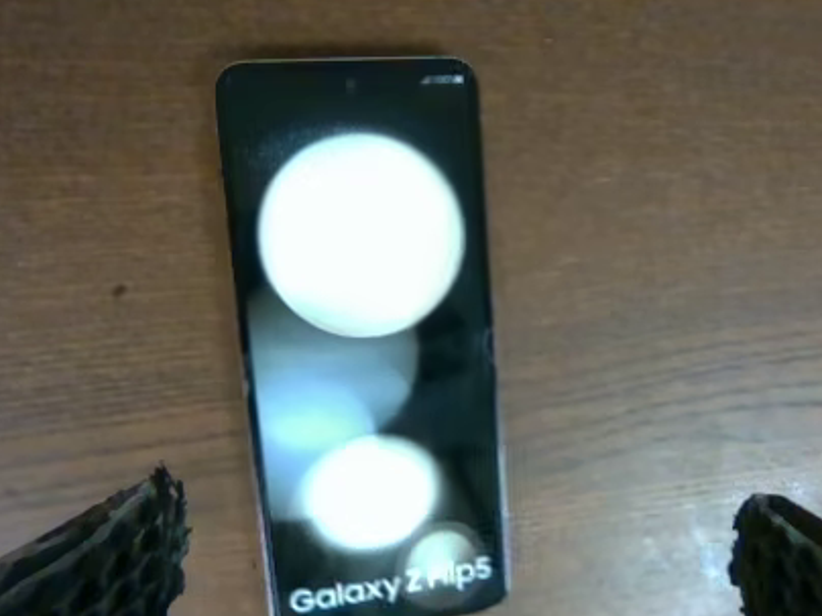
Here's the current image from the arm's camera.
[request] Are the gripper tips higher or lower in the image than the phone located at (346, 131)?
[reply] lower
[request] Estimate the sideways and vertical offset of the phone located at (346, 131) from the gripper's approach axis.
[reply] left: 1.3in, then up: 1.3in
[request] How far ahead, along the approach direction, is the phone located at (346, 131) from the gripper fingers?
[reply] about 4.3in
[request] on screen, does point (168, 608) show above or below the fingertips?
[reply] below
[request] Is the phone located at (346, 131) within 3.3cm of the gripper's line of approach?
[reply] no
